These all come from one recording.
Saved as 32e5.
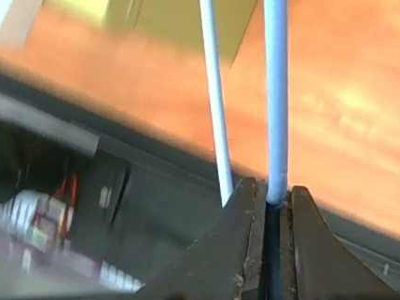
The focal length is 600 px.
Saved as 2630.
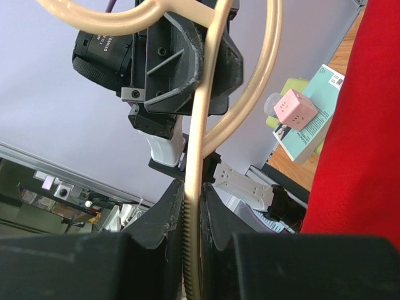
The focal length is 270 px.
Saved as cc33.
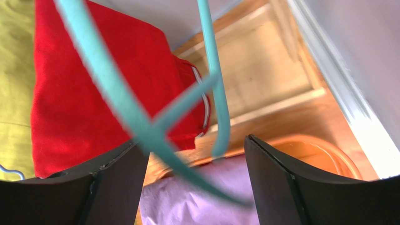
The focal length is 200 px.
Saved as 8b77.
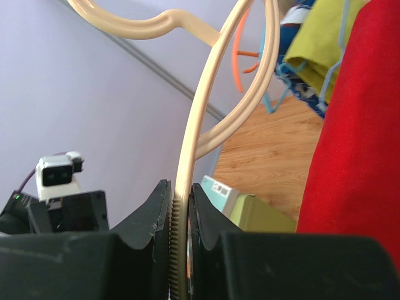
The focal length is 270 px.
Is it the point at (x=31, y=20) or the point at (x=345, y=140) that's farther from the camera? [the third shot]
It's the point at (x=345, y=140).

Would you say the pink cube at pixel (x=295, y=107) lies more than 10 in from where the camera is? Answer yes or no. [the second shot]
Yes

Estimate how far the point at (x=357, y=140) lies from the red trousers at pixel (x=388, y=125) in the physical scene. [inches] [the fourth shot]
Best guess: 1.0 in.

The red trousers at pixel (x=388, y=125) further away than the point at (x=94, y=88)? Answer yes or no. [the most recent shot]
No

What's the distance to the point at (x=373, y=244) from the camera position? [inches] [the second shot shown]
Somewhere near 1.3 in.

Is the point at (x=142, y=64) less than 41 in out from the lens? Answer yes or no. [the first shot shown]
Yes

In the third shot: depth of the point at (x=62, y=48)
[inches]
10.0 in from the camera.

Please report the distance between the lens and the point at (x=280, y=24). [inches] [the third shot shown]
Around 19.1 in.

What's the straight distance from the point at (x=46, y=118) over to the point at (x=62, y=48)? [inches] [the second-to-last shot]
Approximately 3.8 in.

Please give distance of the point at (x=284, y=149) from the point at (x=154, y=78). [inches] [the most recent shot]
Somewhere around 22.5 in.

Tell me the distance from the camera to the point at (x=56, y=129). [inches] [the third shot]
Its depth is about 8.6 in.

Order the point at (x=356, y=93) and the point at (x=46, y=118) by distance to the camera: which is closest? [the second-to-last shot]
The point at (x=46, y=118).

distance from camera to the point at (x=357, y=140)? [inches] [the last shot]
About 6.7 in from the camera.

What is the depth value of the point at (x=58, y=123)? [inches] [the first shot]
Its depth is about 27.5 in.

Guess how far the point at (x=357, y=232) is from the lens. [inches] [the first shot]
Roughly 20.0 in.

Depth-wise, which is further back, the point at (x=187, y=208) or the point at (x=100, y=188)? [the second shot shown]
The point at (x=100, y=188), it's more distant.

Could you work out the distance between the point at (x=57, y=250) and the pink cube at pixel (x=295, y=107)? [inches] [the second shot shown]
approx 22.9 in

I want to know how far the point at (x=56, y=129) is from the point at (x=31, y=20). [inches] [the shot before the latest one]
About 9.4 in, straight-line.

